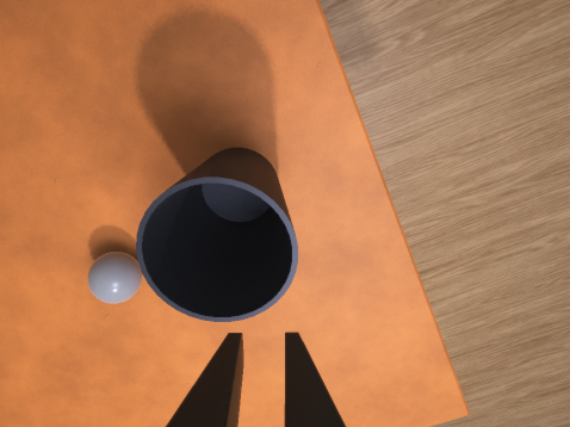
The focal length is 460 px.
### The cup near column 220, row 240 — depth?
roughly 31.2 cm

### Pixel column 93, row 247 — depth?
roughly 35.1 cm

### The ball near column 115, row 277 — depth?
roughly 32.1 cm

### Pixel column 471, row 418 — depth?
roughly 126.5 cm

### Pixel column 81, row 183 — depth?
roughly 33.1 cm

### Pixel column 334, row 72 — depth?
roughly 29.9 cm

